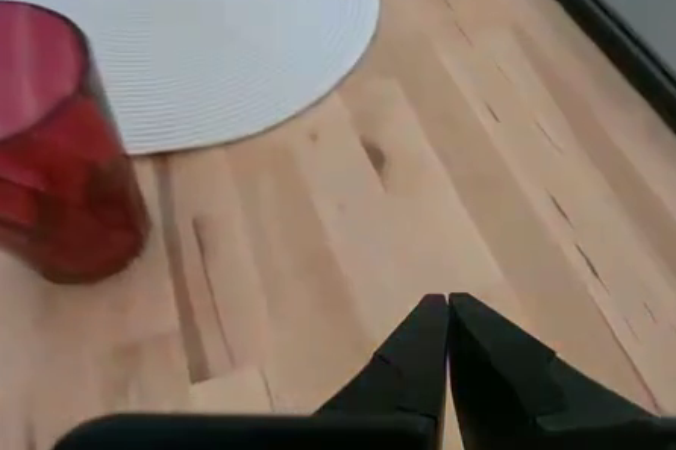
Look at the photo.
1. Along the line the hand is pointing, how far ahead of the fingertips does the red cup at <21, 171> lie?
Still 8.1 cm.
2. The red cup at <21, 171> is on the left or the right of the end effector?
The red cup at <21, 171>? left.
